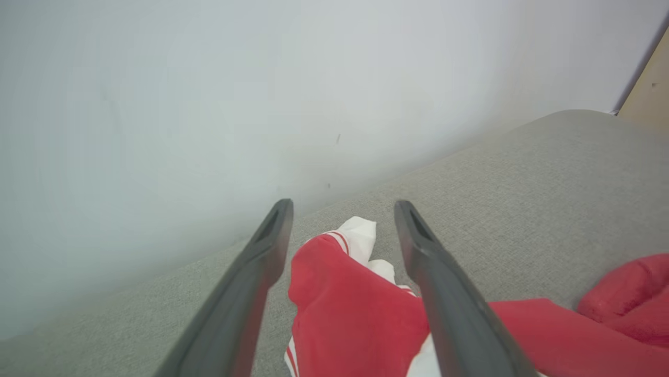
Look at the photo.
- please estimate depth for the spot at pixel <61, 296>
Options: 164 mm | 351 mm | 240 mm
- 351 mm
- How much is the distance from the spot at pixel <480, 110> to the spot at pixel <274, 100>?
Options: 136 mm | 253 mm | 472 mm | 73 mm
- 472 mm
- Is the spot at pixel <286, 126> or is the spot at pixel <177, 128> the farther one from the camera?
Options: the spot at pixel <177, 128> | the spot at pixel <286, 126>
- the spot at pixel <286, 126>
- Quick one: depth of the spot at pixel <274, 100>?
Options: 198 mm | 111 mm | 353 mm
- 353 mm
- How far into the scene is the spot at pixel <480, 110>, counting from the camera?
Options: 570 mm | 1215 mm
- 570 mm
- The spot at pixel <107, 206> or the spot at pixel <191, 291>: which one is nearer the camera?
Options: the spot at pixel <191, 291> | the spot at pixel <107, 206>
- the spot at pixel <191, 291>
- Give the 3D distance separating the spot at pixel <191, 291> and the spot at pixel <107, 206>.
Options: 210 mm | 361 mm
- 210 mm
